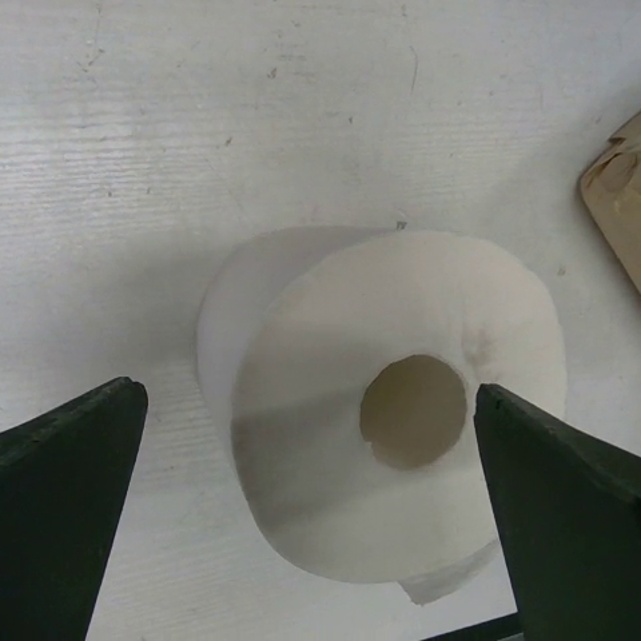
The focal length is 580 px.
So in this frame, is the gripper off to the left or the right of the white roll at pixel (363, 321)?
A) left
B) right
A
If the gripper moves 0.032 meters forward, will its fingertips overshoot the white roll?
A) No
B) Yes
B
